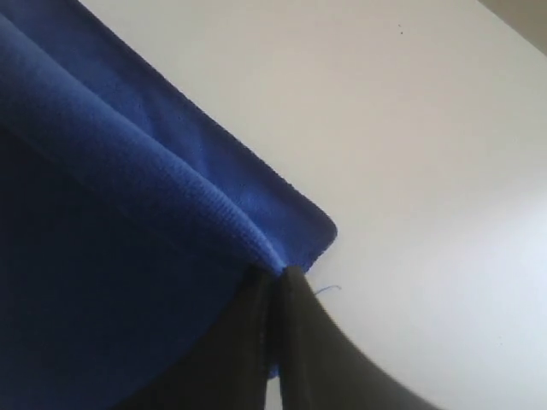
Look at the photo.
Looking at this photo, would you say pixel (525,121) is nearer to the camera than pixel (19,195)? True or false? -> false
Is pixel (465,289) nearer to the point the photo was taken from than pixel (344,34)? True or false? -> true
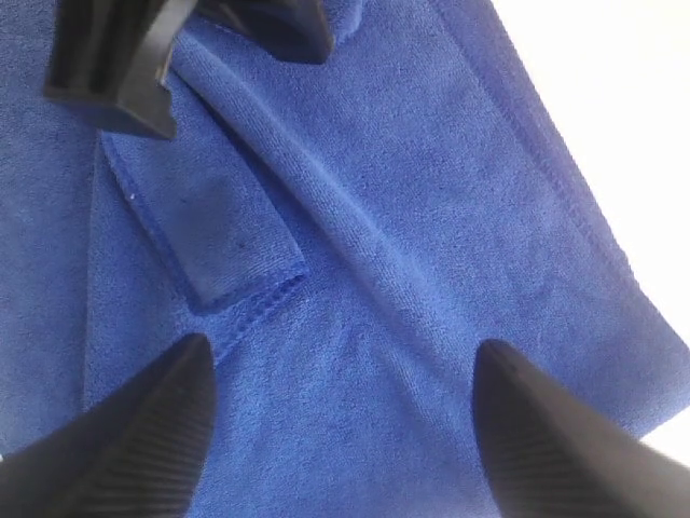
Looking at this photo, would you say pixel (315,123) is nearer to the camera than pixel (534,498)? True or false? -> false
Is pixel (385,398) nearer to the point the photo was taken from than pixel (562,444)? True or false? -> false
